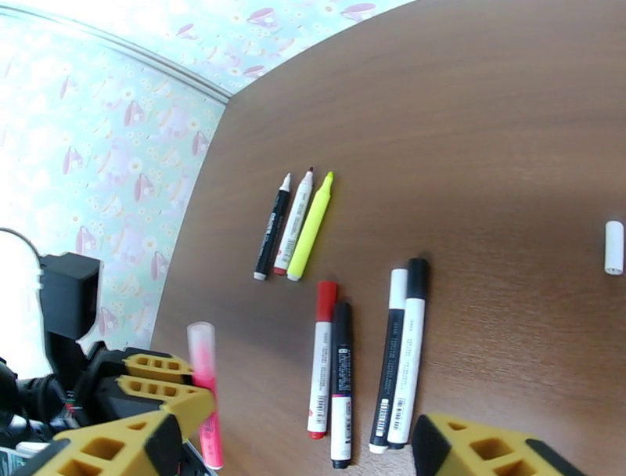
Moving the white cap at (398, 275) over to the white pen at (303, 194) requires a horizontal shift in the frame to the left.
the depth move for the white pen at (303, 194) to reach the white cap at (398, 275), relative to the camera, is closer
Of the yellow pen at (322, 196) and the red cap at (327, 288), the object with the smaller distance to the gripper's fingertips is the red cap.
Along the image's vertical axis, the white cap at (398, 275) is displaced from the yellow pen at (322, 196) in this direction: down.
